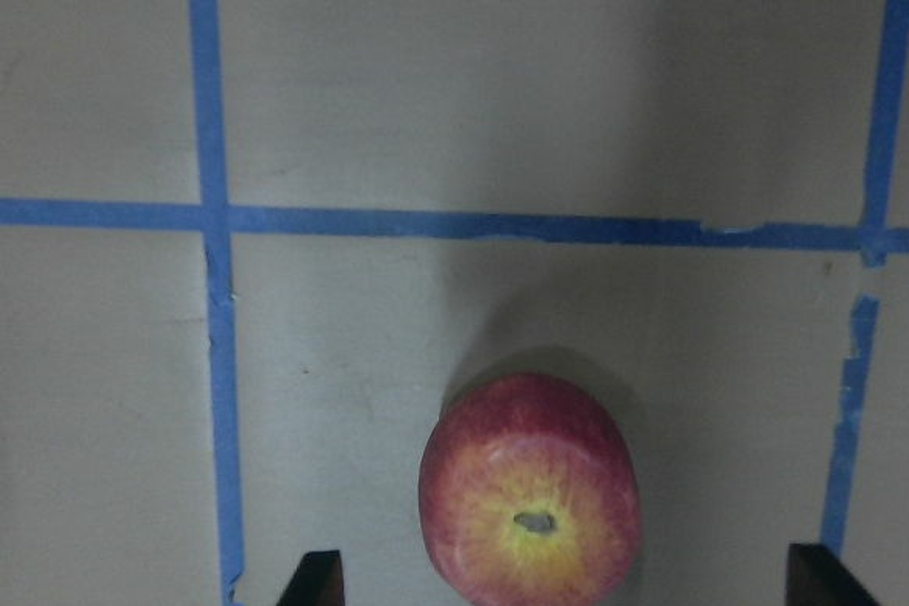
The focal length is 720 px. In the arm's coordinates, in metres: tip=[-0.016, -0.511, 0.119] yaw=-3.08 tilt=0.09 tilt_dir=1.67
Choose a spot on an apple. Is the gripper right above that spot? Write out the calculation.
Apple: pixel (528, 491)
Where the gripper would land: (545, 451)
Gap right in the picture ≈ -0.005 m
Gap up in the picture ≈ -0.012 m
Picture right, in the arm's axes = (cos(yaw), sin(yaw)) = (cos(-3.08), sin(-3.08)) = (-0.998, -0.062)
Picture up, in the arm's axes = (-sin(yaw), cos(yaw)) = (0.062, -0.998)
Move = gap right × picture right + gap up × picture up = -0.005 × (-0.998, -0.062) + (-0.012) × (0.062, -0.998) = (0.004, 0.012) m
New position = tip + move = (-0.016, -0.511) + (0.004, 0.012) = (-0.012, -0.499) m
Length of the move = √(0.004² + 0.012²) = 0.013 m
Lined up (within 0.02 m)? 0.013 < 0.02, so yes
